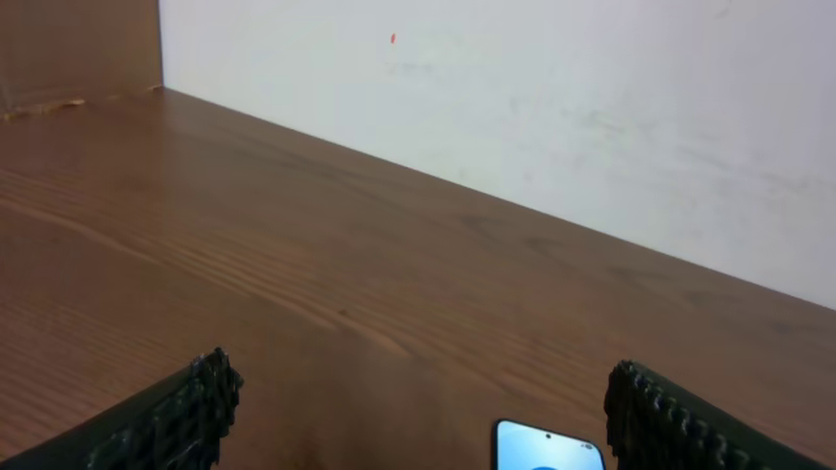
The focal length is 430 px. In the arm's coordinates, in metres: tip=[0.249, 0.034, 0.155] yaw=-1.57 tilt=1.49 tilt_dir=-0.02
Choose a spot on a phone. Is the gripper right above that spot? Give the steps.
Phone: at (529, 448)
Where the gripper would land: below the image
Error right in the image ≈ 0.113 m
Error up in the image ≈ 0.099 m
Image right, in the arm's axes = (cos(yaw), sin(yaw)) = (cos(-1.57), sin(-1.57)) = (0.001, -1.000)
Image up, in the arm's axes = (-sin(yaw), cos(yaw)) = (1.000, 0.001)
Move = error right * image right + error up * image up = 0.113 * (0.001, -1.000) + 0.099 * (1.000, 0.001) = (0.099, -0.113) m
Target = tip + move = (0.249, 0.034) + (0.099, -0.113) = (0.348, -0.079) m
Distance to move = sqrt(0.099^2 + (-0.113)^2) = 0.150 m
Lined up (within 0.02 m)? 0.150 >= 0.02, so no
